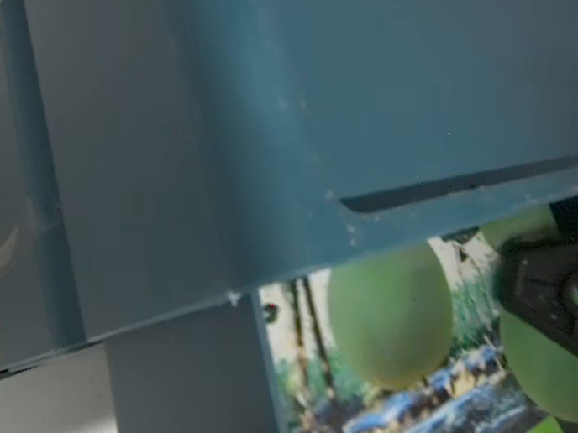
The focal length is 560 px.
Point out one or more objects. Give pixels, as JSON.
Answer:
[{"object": "dark green seed bag", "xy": [399, 327]}]

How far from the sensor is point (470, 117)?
0.390ft

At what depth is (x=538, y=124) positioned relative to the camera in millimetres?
137

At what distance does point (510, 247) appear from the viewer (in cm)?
14.4

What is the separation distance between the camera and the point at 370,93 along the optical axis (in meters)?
0.10

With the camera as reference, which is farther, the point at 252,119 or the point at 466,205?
the point at 466,205

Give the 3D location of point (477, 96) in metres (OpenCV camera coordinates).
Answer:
(0.041, -0.025, 0.123)

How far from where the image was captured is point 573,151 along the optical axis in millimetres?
145

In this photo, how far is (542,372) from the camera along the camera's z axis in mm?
138

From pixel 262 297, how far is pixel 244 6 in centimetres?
4.1

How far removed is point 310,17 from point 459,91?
41 mm

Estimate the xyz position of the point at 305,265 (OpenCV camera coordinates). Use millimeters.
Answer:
(2, 6, 75)

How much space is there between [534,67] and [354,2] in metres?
0.07

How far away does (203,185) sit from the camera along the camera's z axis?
0.08 metres

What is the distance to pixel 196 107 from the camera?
0.08 m

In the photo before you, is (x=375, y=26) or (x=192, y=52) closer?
(x=192, y=52)

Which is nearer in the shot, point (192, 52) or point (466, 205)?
point (192, 52)

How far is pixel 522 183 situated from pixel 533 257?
1.01 inches
